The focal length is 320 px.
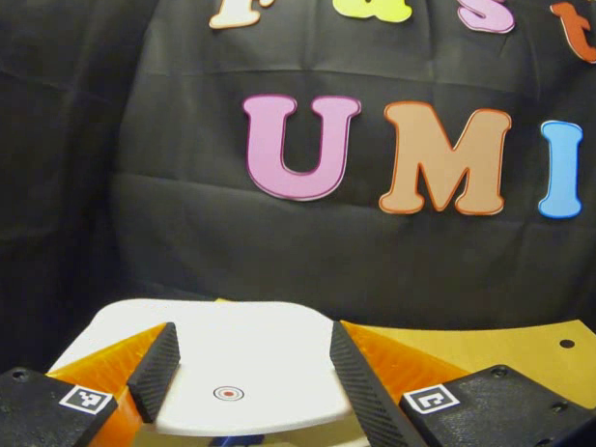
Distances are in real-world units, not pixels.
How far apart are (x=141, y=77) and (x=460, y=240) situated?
1.06m

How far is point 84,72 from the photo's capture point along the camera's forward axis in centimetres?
53.2

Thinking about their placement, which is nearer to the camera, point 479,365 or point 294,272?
point 479,365

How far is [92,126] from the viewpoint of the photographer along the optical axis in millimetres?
630

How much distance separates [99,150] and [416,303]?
1.01 metres

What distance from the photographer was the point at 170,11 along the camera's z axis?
0.71m

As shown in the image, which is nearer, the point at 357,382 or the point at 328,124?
the point at 357,382

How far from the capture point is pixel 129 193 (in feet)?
2.68

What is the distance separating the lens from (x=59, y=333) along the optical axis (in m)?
0.60

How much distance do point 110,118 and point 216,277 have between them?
0.62 meters

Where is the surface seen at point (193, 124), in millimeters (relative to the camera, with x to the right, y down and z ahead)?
(-295, -318, 790)

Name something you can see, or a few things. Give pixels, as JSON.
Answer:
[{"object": "table", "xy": [510, 355]}]

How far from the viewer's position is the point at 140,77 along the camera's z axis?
0.74 m

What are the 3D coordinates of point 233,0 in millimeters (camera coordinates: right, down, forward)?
(-180, -781, 696)

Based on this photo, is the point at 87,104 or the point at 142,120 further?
the point at 142,120

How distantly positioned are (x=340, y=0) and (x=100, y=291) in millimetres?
1238

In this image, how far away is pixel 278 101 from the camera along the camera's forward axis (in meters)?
0.76

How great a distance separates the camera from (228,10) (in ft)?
2.32
